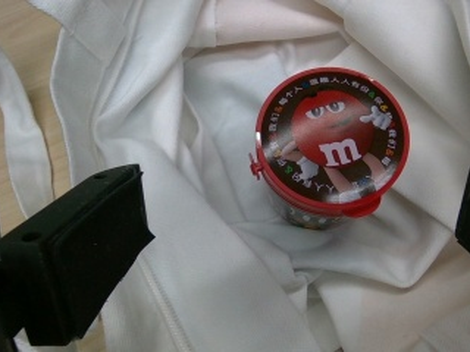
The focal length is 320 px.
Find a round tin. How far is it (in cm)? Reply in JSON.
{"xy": [332, 129], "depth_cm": 13.0}
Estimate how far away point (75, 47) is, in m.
0.150
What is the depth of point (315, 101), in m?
0.134
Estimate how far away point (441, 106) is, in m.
0.193
